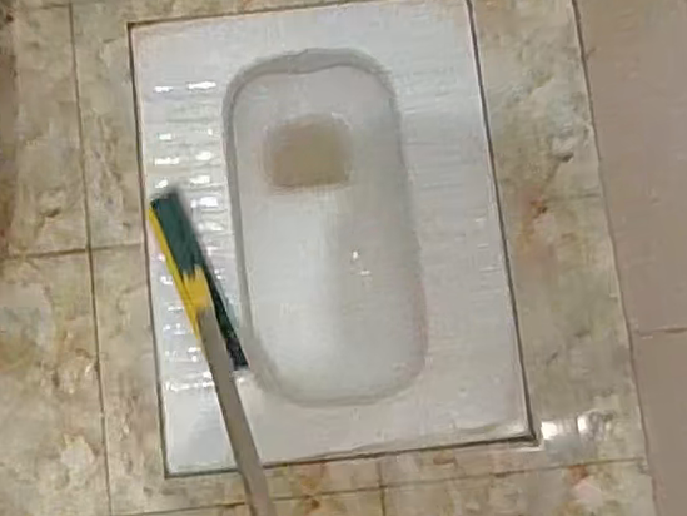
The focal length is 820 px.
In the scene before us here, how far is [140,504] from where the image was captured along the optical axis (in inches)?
35.80

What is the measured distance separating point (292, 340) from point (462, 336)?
0.697 ft

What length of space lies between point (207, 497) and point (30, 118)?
489mm

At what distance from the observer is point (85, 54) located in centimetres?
97.8

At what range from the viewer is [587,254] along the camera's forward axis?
3.210 ft

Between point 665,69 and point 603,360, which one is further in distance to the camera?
point 603,360

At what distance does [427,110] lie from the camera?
98.9 cm

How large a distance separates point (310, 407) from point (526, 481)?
0.854 feet

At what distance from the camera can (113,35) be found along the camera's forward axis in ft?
3.23

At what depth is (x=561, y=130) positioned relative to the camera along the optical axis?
100.1 cm

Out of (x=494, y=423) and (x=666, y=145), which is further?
(x=494, y=423)

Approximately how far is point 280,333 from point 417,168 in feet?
0.87

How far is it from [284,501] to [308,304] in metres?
0.25

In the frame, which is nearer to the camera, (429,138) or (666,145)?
(666,145)

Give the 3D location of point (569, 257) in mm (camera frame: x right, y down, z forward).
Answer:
(263, -1, 976)

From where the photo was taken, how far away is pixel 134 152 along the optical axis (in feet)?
3.17

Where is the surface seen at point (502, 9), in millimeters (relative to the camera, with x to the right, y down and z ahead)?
(193, -303, 1015)

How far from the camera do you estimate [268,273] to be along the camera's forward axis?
1.06 meters

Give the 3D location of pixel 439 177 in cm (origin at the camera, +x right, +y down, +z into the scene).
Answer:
(11.3, -9.6, 98.2)

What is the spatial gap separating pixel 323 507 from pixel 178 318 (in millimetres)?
268

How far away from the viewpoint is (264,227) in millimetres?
1095
